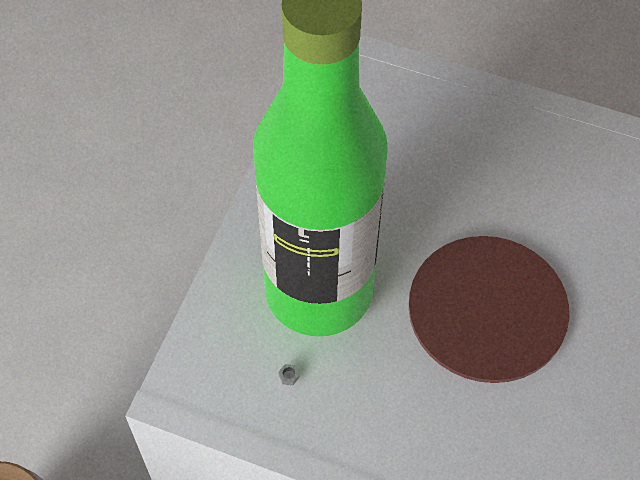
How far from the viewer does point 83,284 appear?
3.079 feet

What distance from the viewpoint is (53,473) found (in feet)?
2.81

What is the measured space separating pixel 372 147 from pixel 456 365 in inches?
6.35

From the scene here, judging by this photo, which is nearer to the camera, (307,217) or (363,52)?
(307,217)

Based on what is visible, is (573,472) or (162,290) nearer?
(573,472)

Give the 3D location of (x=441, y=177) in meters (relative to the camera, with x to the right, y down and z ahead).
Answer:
(0.071, -0.037, 0.649)

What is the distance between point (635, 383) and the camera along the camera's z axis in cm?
58.6

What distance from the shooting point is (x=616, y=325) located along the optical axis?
0.60 meters

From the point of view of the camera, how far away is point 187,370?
0.59 metres

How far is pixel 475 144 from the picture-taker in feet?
2.17

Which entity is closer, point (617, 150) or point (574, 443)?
point (574, 443)

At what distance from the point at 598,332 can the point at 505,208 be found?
3.54 inches

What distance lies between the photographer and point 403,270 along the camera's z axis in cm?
61.9

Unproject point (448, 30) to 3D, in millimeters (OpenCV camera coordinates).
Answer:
(125, -204, 1077)

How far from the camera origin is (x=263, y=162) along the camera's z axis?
0.48m

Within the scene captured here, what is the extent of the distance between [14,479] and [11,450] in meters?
0.15

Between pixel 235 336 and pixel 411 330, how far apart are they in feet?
0.31
